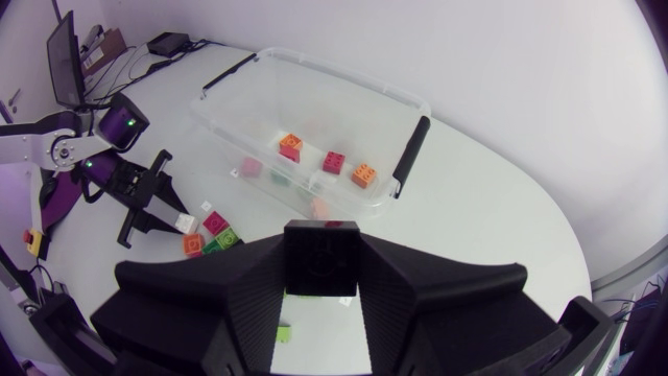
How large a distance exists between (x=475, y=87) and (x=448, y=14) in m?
0.173

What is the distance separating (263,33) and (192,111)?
0.497 m

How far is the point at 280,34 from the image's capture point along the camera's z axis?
59.5cm

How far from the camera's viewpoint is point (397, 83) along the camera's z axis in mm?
534

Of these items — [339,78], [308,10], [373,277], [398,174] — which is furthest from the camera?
[308,10]

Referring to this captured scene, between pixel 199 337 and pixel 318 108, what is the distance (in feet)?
1.264

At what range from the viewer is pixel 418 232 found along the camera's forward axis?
0.370 metres

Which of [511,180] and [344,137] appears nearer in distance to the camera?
[344,137]

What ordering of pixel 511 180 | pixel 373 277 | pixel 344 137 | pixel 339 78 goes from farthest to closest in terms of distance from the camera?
pixel 511 180 → pixel 344 137 → pixel 339 78 → pixel 373 277

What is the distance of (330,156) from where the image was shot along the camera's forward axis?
0.421 meters

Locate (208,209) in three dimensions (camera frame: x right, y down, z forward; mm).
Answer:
(-205, 58, 380)

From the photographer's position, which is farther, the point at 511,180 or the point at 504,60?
the point at 511,180

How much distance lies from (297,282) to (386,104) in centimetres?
28.1

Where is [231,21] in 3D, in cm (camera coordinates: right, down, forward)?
(-31.3, -51.9, 62.8)

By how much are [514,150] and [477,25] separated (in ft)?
1.062

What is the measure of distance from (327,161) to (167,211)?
1.036 ft

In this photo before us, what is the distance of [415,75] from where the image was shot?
1.611 feet

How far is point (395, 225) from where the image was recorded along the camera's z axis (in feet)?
1.238

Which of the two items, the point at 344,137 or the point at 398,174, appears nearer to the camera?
the point at 398,174

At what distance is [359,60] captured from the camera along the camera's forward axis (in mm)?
540

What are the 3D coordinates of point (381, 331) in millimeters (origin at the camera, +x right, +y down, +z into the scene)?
(17, 47, 60)

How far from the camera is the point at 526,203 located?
40.2 cm

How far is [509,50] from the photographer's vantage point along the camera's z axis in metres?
0.313
